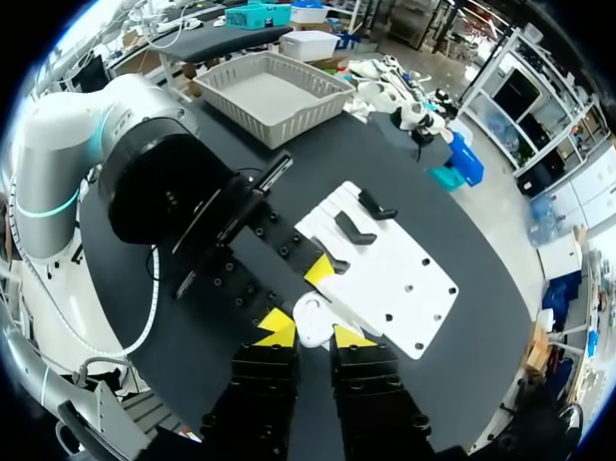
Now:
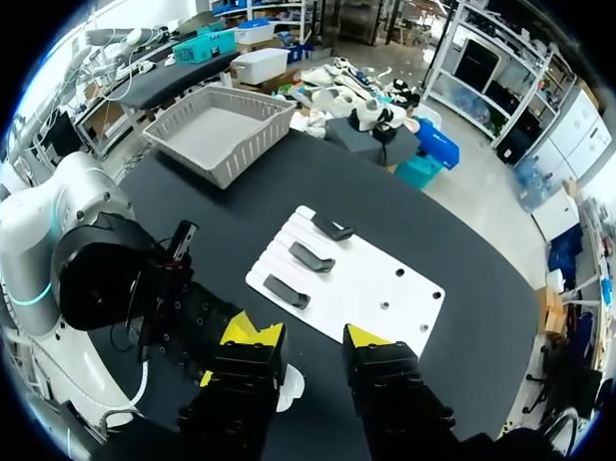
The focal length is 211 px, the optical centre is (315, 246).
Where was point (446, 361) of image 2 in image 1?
[449, 355]
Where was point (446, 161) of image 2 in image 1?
[470, 177]
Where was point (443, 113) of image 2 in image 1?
[475, 131]
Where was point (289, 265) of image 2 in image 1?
[329, 233]
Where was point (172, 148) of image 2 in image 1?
[227, 98]
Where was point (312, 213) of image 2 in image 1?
[358, 190]
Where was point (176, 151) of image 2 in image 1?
[232, 102]
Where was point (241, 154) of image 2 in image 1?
[298, 120]
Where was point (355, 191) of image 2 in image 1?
[397, 180]
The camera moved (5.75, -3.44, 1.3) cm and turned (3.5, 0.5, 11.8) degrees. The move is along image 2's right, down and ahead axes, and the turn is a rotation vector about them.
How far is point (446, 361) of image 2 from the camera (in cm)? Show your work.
Same point in image 1: (449, 355)
Lens distortion: too large to triangulate
Depth by eye ≈ 27.3 cm
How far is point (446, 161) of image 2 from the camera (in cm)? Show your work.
Same point in image 1: (470, 177)
Lens distortion: too large to triangulate
Depth by eye ≈ 104.2 cm
